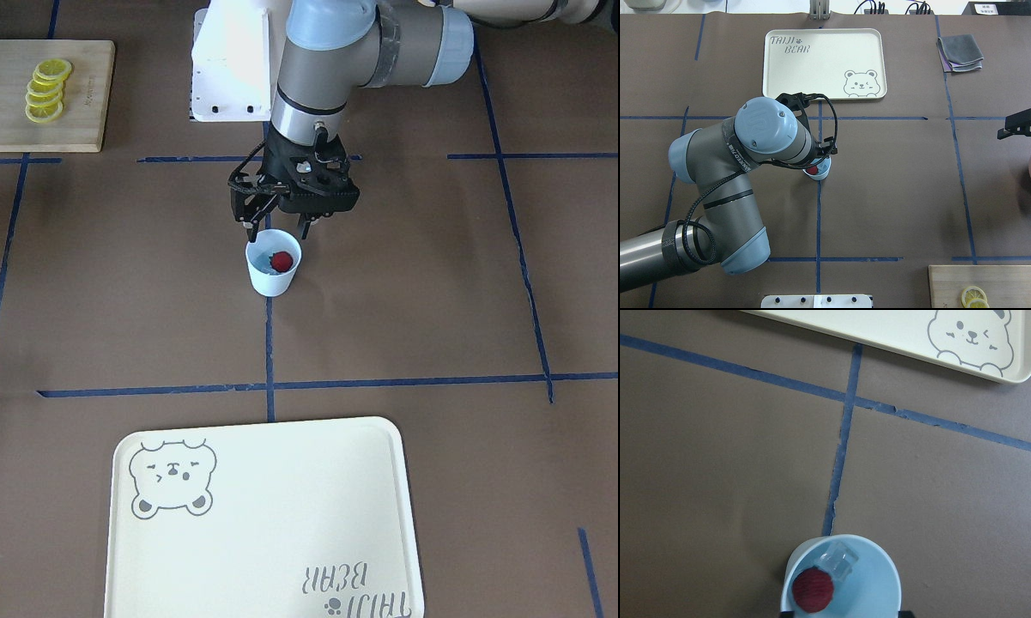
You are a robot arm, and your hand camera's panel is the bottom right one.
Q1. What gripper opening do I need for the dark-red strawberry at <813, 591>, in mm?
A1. Looks like 31 mm.

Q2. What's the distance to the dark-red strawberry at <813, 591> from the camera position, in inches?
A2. About 8.8 in from the camera.

